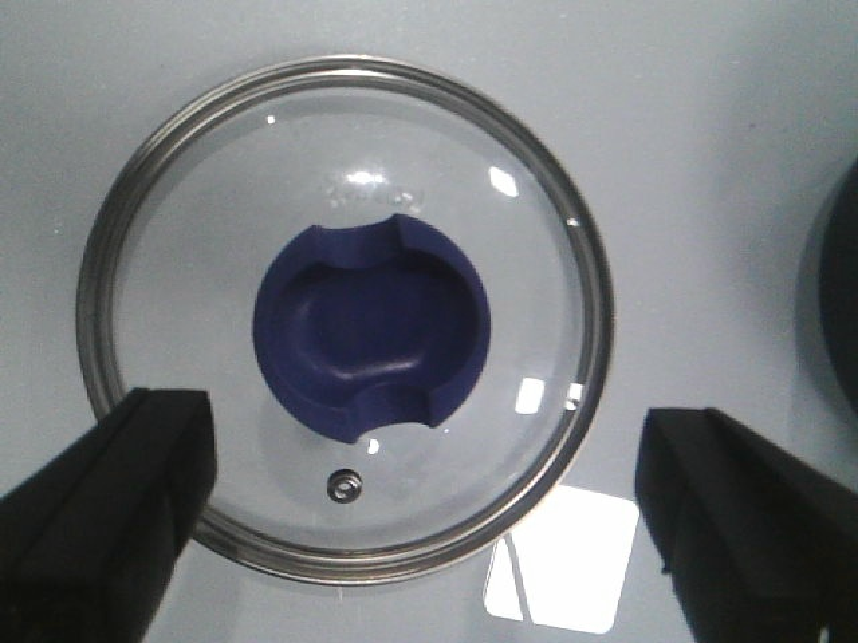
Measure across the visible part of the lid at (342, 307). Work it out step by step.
True span ≈ 17.9 cm
Edge pixels: (184, 109), (514, 523)
Apparent span = sqrt((514 - 184)^2 + (523 - 109)^2) = 529 px
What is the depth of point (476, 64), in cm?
23.6
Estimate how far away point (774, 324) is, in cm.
25.0
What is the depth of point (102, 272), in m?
0.212
